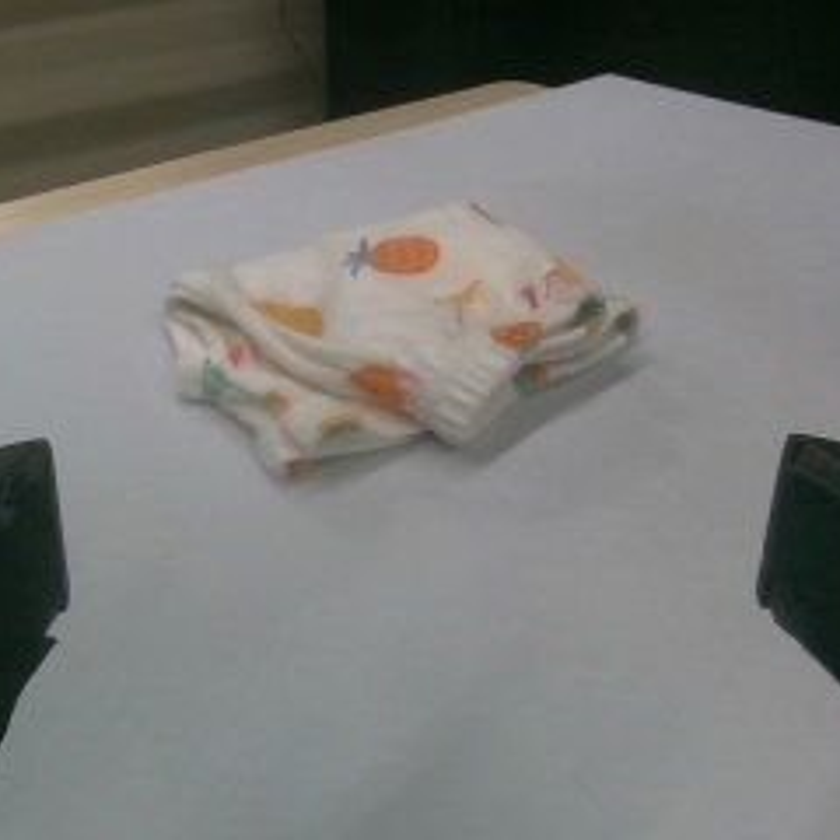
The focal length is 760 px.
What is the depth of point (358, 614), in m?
0.197
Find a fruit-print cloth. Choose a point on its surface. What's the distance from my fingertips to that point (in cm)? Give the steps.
Where the fingertips would meet: at (401, 470), depth ≈ 11.4 cm
Fruit-print cloth: at (376, 337), depth ≈ 27.5 cm
Ahead = object depth - fingertip depth = 27.5 - 11.4 = 16.1 cm
Right of the fingertips ≈ 0.5 cm
Down from the fingertips ≈ -3.7 cm
Straight-line distance = √(ahead² + right² + down²) = √(16.1² + 0.5² + (-3.7)²) = 16.5 cm
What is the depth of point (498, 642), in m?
0.189
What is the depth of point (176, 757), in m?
0.167
